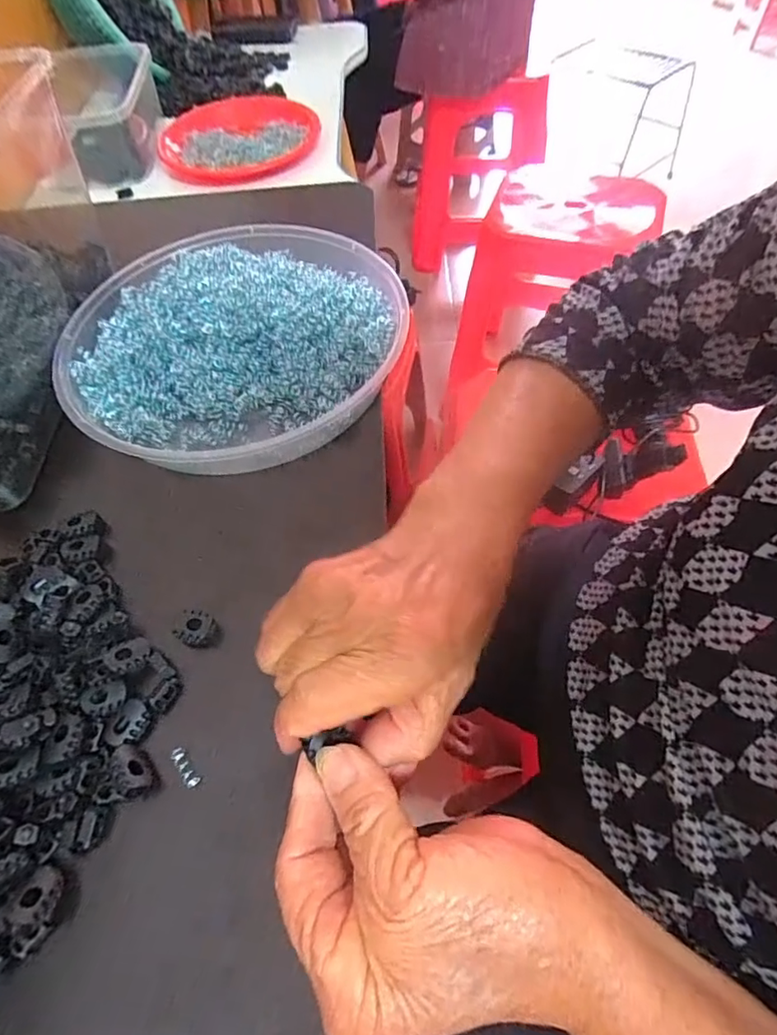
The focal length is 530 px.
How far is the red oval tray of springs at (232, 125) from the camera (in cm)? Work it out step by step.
Opposite edges: (158, 159), (319, 119)
Real span ~ 24.6 cm
Span in pixels = sqrt((319 - 158)**2 + (159 - 119)**2) = 166 px
Depth = focal length * real span / span in pixels = 530 * 24.6 / 166 = 78.5 cm
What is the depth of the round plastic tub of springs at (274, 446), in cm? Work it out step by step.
Opposite edges: (56, 347), (404, 344)
Real span ~ 24.8 cm
Span in pixels = sqrt((404 - 56)**2 + (347 - 344)**2) = 348 px
Depth = focal length * real span / span in pixels = 530 * 24.8 / 348 = 37.8 cm
